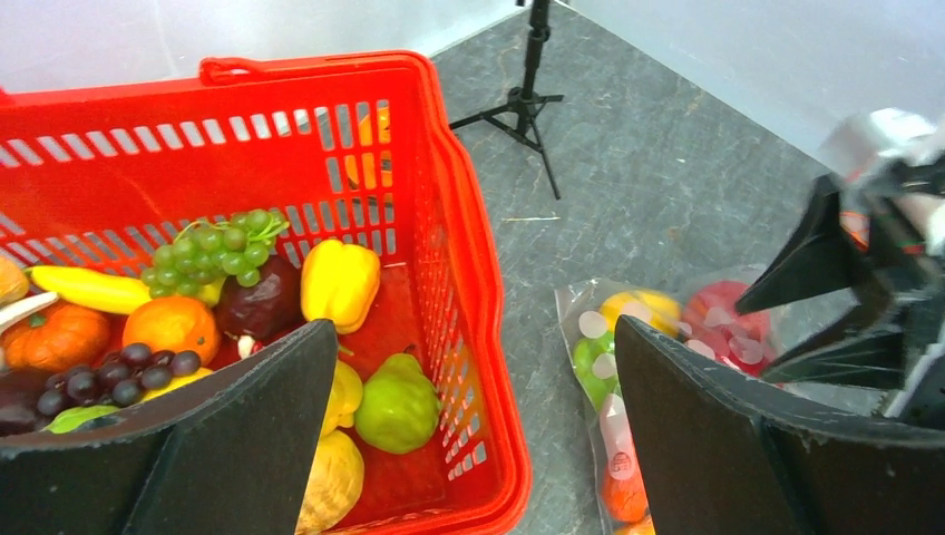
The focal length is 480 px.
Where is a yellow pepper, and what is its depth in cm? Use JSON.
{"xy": [341, 281], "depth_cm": 44.2}
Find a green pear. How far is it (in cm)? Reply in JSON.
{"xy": [398, 402], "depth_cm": 38.3}
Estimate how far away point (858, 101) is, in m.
0.61
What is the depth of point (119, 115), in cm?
33.3
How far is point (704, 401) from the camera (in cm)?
9.0
